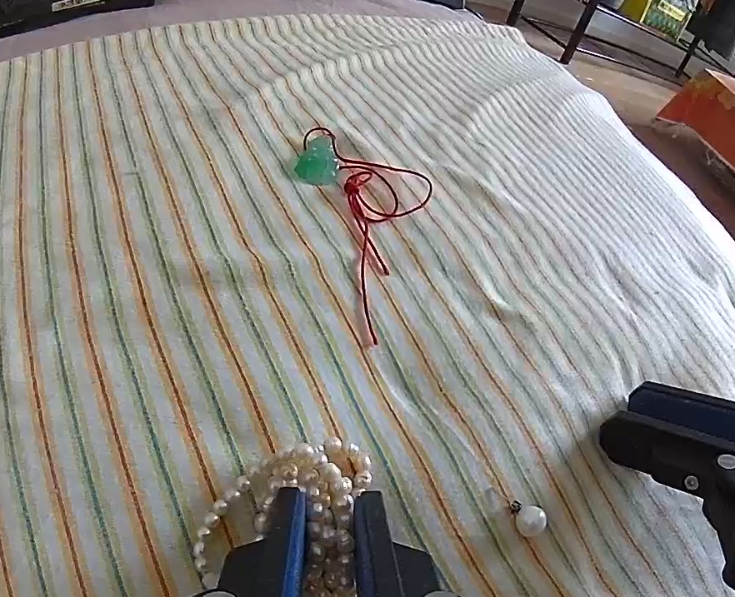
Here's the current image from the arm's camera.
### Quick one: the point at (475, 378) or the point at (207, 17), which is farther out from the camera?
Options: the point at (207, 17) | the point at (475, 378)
the point at (207, 17)

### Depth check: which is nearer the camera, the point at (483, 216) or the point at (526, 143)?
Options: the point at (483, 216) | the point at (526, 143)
the point at (483, 216)

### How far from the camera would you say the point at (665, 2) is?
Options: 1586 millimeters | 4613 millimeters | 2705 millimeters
1586 millimeters

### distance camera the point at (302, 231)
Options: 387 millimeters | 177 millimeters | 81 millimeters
177 millimeters

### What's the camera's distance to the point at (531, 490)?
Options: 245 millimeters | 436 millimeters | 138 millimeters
138 millimeters

